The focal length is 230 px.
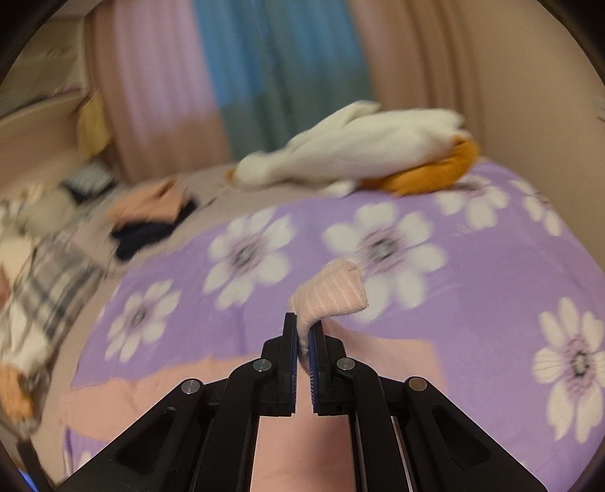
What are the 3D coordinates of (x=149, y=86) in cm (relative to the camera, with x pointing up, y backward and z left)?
(104.6, -88.5, 91.8)

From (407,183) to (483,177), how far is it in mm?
259

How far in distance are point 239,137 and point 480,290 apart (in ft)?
4.188

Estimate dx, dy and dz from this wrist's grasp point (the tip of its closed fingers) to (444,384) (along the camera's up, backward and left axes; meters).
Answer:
(-0.125, -0.101, -0.184)

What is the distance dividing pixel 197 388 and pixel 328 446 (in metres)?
0.235

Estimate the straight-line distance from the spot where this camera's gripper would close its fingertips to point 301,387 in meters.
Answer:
0.195

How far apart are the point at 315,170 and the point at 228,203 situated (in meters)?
0.310

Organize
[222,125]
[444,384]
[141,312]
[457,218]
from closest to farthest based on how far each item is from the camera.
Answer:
[444,384]
[457,218]
[141,312]
[222,125]

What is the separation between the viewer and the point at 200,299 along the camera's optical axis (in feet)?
1.583

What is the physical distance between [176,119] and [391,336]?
4.836 ft

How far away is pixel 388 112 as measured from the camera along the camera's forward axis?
18.25 inches

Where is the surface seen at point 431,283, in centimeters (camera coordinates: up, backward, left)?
(-3.9, -35.0, -21.9)

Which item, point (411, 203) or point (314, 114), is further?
point (314, 114)

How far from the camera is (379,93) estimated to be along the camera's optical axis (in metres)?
0.939

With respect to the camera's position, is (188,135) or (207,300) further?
(188,135)

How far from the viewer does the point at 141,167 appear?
117.8 centimetres

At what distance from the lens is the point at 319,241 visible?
1.565 ft

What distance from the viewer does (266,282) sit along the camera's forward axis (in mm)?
458

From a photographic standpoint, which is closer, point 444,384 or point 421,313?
point 444,384

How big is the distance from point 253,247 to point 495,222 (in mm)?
582

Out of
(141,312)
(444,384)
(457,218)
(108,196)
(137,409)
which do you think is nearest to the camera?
(444,384)

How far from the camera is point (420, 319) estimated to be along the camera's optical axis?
0.314 m

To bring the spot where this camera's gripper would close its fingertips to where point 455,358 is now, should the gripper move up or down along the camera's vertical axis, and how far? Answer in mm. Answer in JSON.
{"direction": "down", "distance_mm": 99}

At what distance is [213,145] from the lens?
117.0 centimetres

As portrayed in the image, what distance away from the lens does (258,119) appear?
1.057m

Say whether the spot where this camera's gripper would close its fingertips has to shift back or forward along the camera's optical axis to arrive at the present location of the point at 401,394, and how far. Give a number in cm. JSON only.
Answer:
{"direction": "back", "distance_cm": 6.4}

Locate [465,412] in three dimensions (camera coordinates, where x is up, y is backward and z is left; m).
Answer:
(-0.189, -0.190, -0.204)
